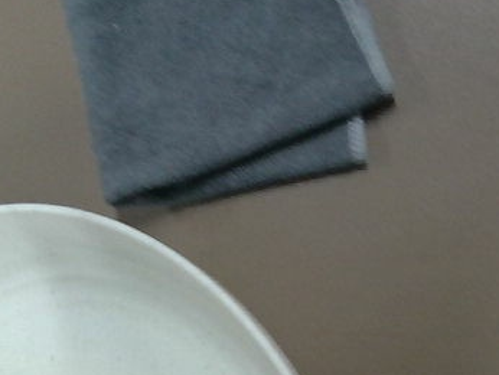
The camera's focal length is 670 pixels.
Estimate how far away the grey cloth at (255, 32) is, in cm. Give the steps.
Physical span ≈ 12.8 cm
Edge pixels: (79, 70), (364, 10)
Span in pixels = sqrt((364 - 79)^2 + (70 - 10)^2) = 291 px
Depth = focal length * physical span / span in pixels = 670 * 12.8 / 291 = 29.5 cm
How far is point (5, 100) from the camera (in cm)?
30.9
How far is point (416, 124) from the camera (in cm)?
27.0
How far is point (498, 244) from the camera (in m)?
0.265
